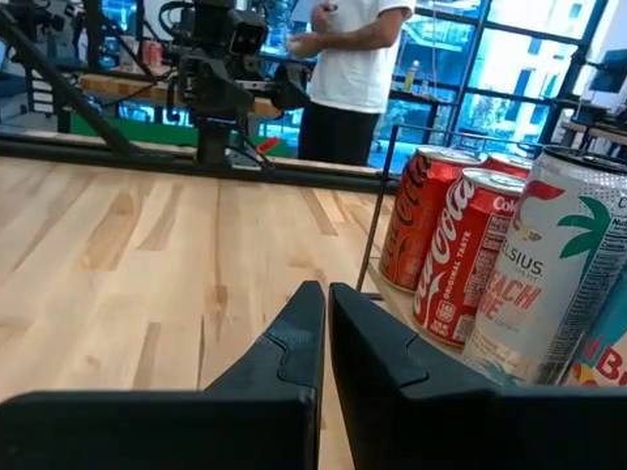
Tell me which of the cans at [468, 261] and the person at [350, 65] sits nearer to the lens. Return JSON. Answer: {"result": "cans"}
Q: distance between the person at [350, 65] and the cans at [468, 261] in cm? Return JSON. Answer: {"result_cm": 113.0}
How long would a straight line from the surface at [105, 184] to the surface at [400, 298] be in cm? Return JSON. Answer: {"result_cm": 44.0}
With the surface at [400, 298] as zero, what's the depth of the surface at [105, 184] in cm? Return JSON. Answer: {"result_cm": 21.1}
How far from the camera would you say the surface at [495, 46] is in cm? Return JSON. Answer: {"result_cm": 358.3}
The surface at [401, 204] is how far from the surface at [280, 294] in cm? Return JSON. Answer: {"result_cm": 14.0}
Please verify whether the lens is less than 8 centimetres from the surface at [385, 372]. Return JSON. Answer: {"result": true}
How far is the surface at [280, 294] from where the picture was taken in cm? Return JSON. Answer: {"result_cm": 40.5}
